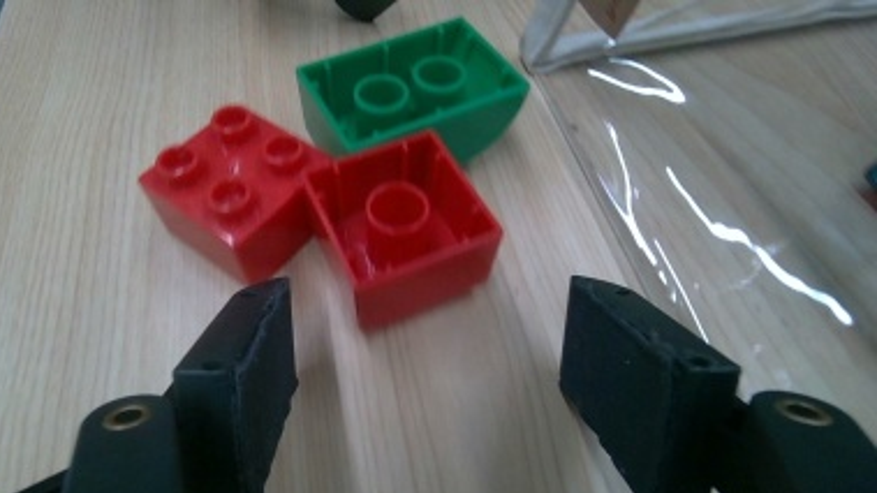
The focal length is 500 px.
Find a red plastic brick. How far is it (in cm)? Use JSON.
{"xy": [394, 255], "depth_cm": 10.2}
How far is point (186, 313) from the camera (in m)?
0.12
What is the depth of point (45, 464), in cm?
9.8
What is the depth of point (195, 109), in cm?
15.0
